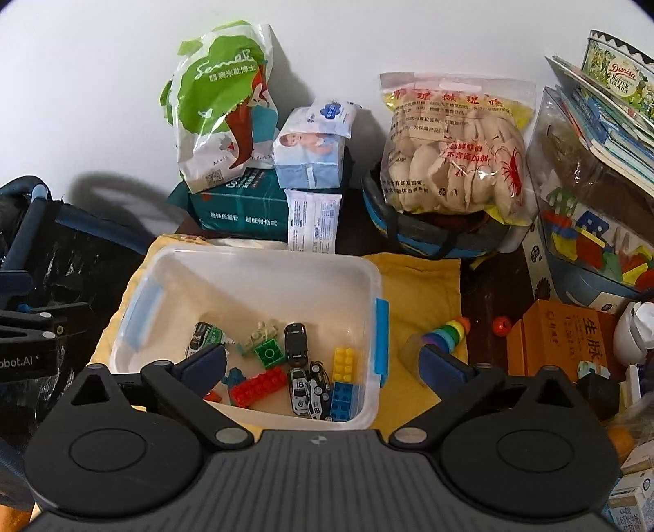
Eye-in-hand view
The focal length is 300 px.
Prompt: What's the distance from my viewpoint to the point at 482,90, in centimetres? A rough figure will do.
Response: 41 centimetres

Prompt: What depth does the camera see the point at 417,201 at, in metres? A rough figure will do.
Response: 0.43 metres

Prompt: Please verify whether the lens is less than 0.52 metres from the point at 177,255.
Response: yep

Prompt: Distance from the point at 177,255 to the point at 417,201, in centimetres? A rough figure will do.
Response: 34 centimetres

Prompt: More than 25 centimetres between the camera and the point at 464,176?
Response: yep

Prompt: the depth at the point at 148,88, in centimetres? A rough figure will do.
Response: 53 centimetres

